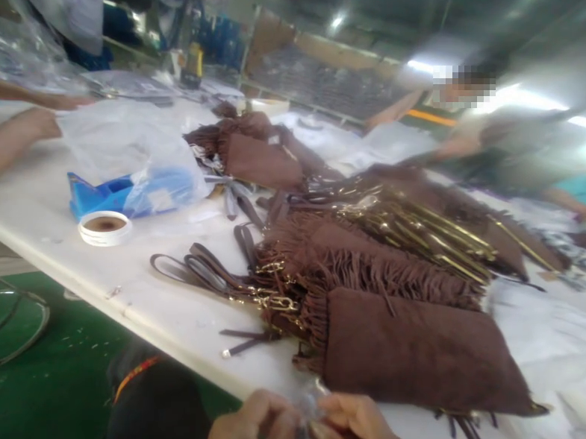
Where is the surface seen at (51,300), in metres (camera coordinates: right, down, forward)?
(-1.040, 0.461, 0.794)

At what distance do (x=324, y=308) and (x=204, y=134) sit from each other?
0.62 m

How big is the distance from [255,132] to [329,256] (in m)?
0.52

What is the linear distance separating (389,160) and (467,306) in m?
1.09

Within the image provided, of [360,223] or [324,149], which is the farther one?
[324,149]

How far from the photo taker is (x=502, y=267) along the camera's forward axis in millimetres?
814

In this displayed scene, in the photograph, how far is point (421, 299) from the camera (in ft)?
1.24

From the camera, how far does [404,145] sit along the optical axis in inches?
55.78

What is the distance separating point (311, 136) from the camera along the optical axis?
100.8cm

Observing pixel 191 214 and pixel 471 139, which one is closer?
pixel 191 214

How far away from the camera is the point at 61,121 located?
323 mm

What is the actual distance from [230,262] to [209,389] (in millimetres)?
361

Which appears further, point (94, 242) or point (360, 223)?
point (360, 223)

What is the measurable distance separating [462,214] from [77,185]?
1109 mm

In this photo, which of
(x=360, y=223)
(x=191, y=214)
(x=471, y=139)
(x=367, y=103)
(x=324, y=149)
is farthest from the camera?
(x=367, y=103)

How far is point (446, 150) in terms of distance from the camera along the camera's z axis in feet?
5.04

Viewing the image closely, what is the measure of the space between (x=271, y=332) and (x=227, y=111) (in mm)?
1348

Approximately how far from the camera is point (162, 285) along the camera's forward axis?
31.6 cm

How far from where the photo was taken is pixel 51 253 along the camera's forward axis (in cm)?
29.1

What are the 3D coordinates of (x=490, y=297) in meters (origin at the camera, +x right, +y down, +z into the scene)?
(0.471, 0.256, 0.649)

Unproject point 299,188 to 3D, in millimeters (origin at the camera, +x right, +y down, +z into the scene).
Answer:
(12, -117, 719)

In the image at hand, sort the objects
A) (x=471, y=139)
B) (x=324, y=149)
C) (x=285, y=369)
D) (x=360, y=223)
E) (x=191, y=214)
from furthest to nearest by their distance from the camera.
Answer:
(x=471, y=139)
(x=324, y=149)
(x=360, y=223)
(x=191, y=214)
(x=285, y=369)

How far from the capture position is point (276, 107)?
1219 millimetres
